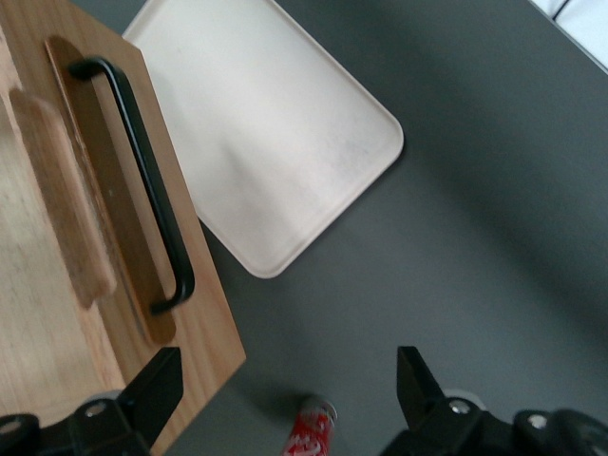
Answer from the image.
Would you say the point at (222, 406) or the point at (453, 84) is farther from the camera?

The point at (222, 406) is more distant.

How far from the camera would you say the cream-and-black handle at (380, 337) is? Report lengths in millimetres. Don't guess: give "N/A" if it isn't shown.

N/A

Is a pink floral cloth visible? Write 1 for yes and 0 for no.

0

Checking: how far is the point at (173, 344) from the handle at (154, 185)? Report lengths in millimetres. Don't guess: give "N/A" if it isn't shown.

About 104mm, straight-line.

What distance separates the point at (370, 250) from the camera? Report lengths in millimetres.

466mm, roughly.

